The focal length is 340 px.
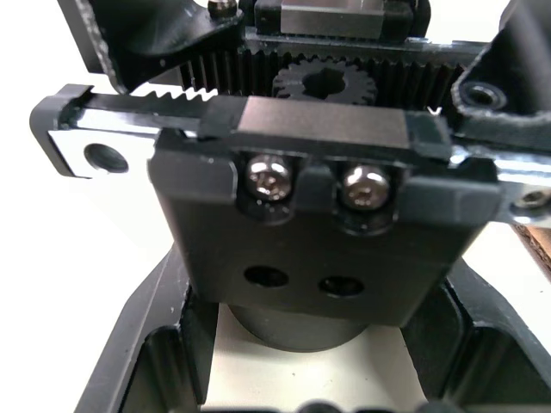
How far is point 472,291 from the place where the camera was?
0.063m

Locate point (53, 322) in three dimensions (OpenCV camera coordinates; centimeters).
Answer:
(-5.8, 3.1, 8.9)

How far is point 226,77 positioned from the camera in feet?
0.213

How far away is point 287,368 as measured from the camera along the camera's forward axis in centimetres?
8.3

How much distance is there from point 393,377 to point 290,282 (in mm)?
51

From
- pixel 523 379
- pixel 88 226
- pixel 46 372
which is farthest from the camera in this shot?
pixel 88 226

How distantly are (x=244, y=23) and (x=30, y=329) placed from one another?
91 mm

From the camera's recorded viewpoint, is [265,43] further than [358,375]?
No

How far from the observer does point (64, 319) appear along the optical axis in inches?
3.50

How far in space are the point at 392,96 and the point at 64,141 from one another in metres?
0.056

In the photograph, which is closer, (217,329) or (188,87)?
(188,87)

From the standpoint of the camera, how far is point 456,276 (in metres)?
0.066

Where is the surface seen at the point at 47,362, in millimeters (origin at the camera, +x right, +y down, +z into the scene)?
(-55, 39, 82)

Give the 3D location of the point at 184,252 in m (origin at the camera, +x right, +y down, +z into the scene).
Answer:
(-0.013, 0.007, 0.049)

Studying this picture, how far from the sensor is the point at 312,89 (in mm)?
56

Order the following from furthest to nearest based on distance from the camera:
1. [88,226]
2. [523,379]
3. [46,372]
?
1. [88,226]
2. [46,372]
3. [523,379]

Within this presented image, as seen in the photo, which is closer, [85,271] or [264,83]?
[264,83]

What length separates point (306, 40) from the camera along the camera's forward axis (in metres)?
0.060

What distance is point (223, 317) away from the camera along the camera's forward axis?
3.55 inches

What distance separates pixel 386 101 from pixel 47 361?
3.84 inches

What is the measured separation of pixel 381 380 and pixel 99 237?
0.090 m

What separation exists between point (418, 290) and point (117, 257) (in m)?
0.085

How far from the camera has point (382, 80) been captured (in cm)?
6.1
